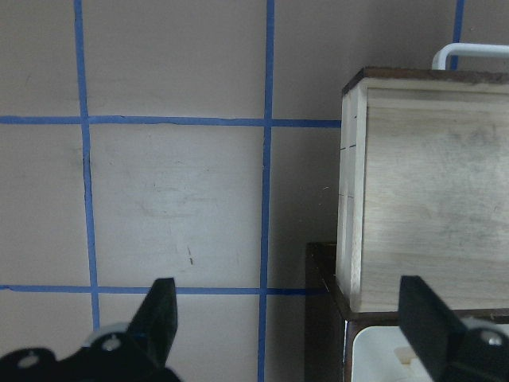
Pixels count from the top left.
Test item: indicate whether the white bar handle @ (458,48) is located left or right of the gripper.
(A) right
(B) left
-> (A) right
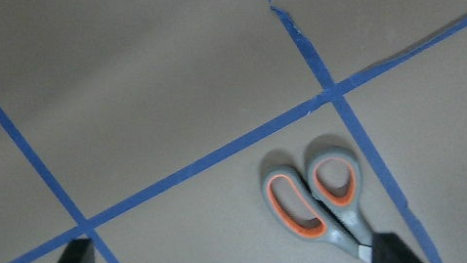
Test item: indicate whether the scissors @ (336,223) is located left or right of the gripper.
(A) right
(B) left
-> (A) right
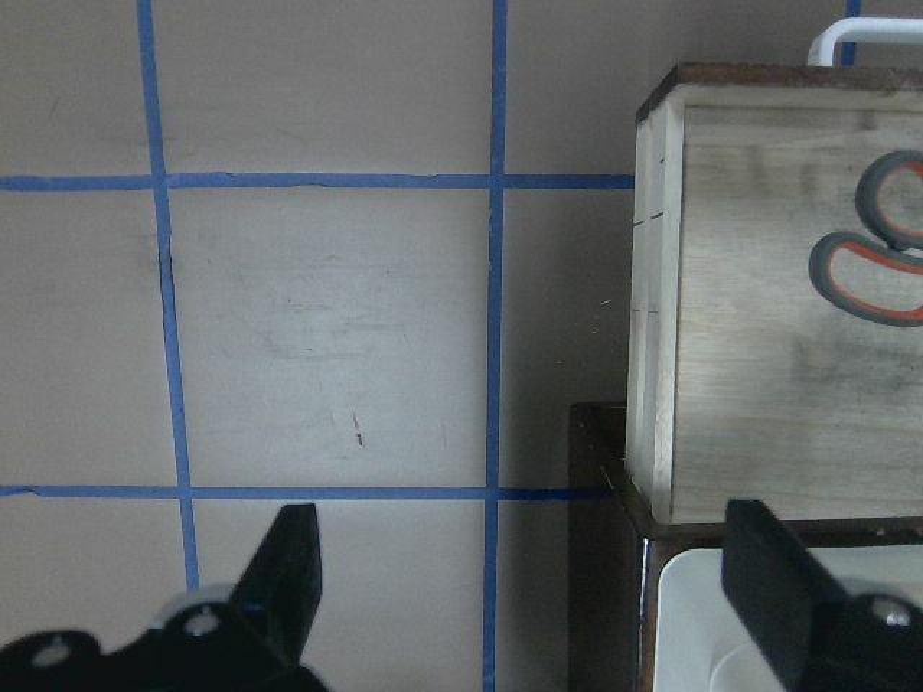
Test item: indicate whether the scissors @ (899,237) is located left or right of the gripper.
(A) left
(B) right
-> (B) right
